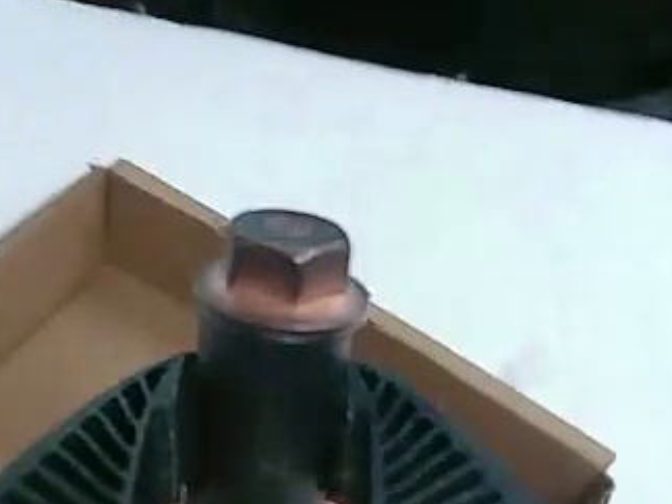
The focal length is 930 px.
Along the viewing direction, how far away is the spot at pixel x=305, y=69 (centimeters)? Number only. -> 34.8
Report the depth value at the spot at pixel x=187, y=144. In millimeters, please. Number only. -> 319
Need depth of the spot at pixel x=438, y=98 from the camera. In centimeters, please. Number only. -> 34.0
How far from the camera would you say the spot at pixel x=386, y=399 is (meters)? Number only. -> 0.117
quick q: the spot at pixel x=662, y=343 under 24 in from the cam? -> Yes
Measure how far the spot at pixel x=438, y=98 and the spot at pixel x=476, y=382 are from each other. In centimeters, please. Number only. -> 15.7
